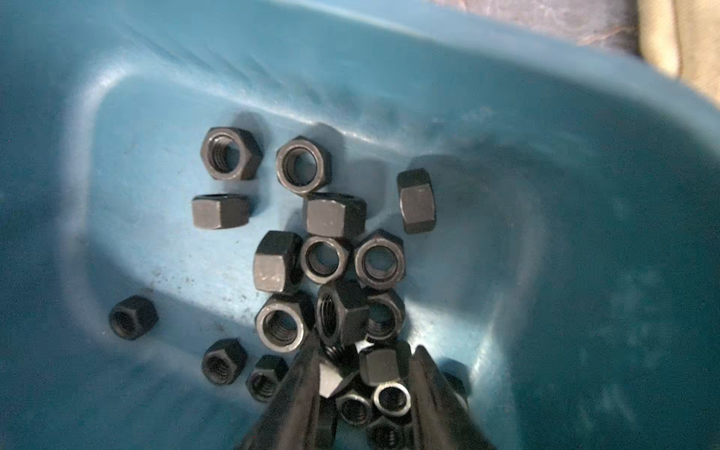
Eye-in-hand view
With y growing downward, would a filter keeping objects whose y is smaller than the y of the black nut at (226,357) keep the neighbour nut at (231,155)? Yes
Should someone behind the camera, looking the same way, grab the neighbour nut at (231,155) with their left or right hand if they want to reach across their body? Right
